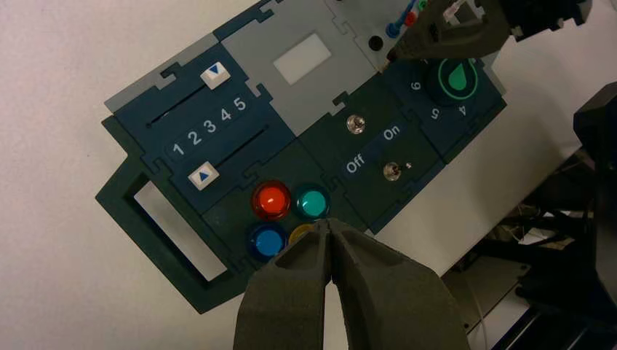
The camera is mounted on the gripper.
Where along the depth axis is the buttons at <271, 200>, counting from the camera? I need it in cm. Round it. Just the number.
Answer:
24
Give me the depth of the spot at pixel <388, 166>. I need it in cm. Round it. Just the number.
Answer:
28
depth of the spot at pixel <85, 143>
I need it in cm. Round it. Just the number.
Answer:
30
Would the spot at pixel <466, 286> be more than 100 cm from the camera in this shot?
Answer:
No
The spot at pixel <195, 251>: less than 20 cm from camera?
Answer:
No
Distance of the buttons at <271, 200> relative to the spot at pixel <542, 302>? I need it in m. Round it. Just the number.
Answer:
0.38
